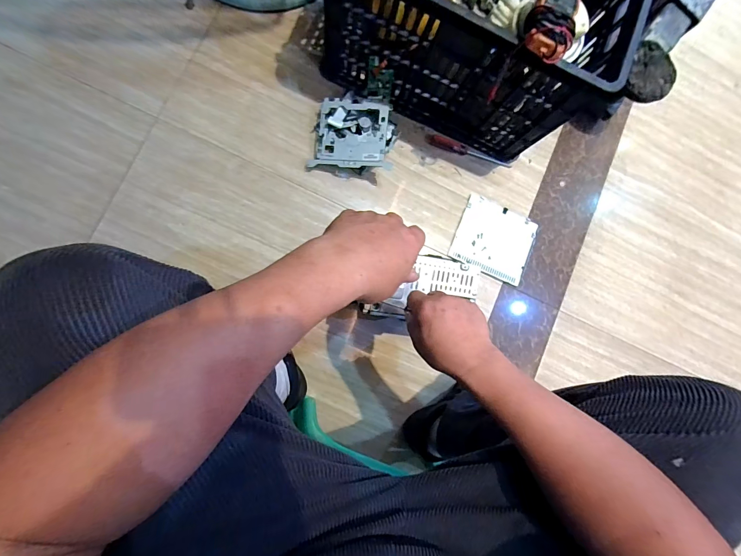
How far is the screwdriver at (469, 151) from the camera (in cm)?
75.8
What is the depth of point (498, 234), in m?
0.757
